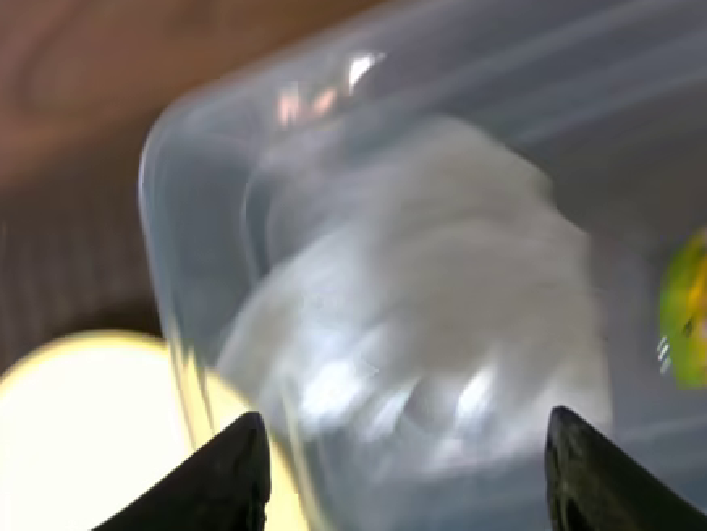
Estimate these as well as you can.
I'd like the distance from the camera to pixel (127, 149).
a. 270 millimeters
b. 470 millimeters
a

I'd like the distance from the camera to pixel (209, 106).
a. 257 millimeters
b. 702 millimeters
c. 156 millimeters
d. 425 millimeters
a

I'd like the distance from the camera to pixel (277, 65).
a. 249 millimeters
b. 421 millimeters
a

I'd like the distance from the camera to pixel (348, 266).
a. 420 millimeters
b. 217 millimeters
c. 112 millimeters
b

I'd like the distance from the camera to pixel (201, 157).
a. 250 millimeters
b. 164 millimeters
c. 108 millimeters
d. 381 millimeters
a

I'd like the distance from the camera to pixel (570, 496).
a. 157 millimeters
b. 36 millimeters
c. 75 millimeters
c

